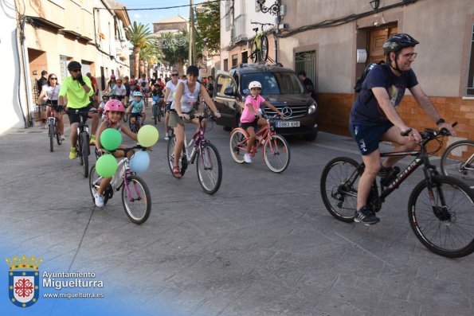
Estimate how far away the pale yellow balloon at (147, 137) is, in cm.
449.2
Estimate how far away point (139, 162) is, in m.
4.54
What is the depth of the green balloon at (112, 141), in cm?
448.0
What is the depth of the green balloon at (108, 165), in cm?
448.0
